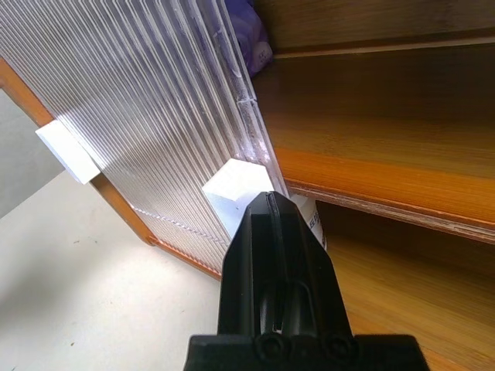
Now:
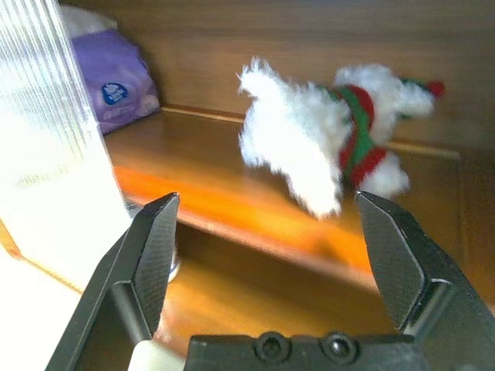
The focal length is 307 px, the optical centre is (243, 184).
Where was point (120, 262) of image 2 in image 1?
on the gripper
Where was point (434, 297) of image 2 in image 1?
on the gripper
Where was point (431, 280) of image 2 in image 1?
on the gripper
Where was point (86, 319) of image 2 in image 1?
on the gripper
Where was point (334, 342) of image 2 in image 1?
on the gripper
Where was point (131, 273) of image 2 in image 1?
on the gripper
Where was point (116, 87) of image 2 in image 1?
hidden
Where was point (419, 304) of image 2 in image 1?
on the gripper
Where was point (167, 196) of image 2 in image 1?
on the gripper
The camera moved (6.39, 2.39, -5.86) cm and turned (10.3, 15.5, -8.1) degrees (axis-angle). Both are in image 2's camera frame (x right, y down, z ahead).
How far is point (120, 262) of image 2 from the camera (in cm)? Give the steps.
Same point in image 1: it moves with the camera, so can't triangulate
Depth ≈ 7.5 cm
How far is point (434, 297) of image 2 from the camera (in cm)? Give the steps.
Same point in image 1: it moves with the camera, so can't triangulate
Depth ≈ 7.0 cm
